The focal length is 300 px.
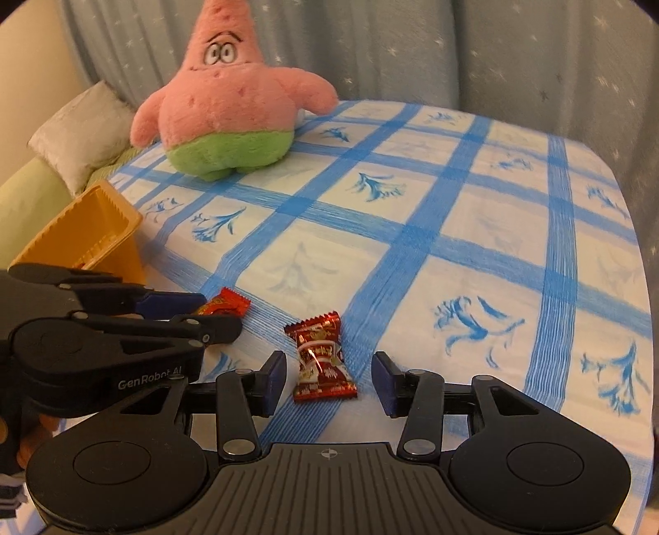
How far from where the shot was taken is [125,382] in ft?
0.29

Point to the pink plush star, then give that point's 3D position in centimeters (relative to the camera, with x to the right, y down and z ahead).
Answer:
[234, 102], at (-9.4, -18.0, 25.5)

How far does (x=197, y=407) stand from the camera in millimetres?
85

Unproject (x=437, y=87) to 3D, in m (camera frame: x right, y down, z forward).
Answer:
(0.171, -0.312, 0.393)

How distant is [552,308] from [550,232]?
0.275 ft

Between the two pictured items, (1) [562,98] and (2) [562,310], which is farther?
(1) [562,98]

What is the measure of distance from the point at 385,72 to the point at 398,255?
1.311ft

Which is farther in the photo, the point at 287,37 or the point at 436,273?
the point at 287,37

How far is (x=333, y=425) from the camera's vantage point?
0.15m

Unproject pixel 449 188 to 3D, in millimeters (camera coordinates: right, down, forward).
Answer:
(113, -90, 264)

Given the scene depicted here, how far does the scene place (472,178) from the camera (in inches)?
10.70

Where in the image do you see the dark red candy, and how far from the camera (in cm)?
(320, 358), 16.4 cm

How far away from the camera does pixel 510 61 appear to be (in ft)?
1.12

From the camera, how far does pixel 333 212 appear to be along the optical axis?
264mm

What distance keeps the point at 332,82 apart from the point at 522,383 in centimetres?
68.7

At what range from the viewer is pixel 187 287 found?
0.775 feet

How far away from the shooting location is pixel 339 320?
0.18 metres

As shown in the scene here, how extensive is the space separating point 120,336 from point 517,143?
0.45 meters

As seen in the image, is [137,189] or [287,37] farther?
[287,37]
